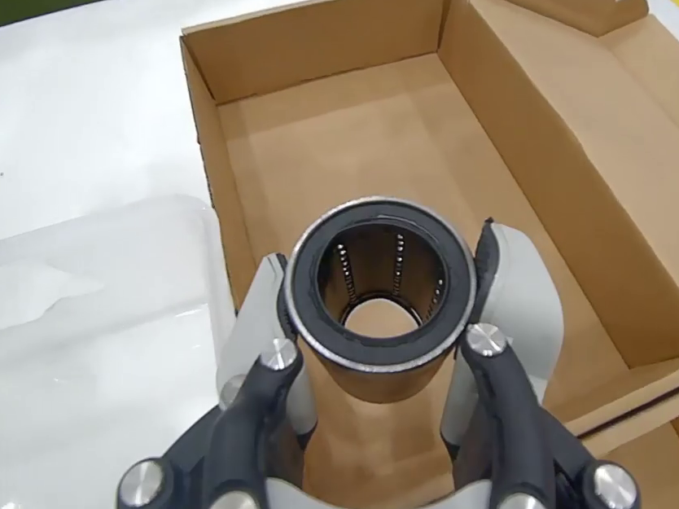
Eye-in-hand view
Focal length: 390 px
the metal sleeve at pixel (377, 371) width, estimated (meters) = 0.050
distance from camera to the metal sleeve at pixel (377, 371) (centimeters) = 9.5
